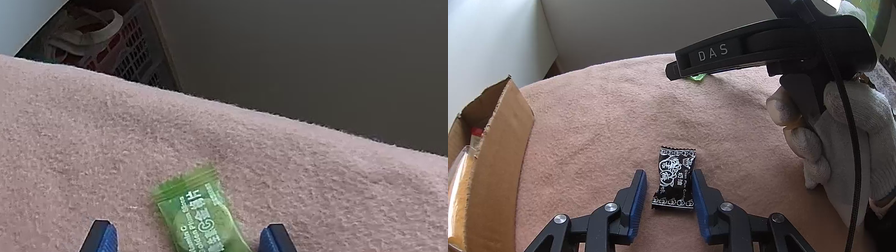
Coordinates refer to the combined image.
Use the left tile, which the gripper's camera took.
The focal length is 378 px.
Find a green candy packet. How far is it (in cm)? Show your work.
Pixel: (204, 241)
Endpoints: (173, 245), (235, 220)
Size in the image = √((235 - 173)² + (245 - 220)²) = 67 px
True size ≈ 2.4 cm
Distance = focal length × true size / size in the image = 378 × 2.4 / 67 = 13.5 cm
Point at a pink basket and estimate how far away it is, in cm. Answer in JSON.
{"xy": [114, 44], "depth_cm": 72.2}
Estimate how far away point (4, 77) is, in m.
0.23
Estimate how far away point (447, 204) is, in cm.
11.3
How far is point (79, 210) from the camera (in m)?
0.15
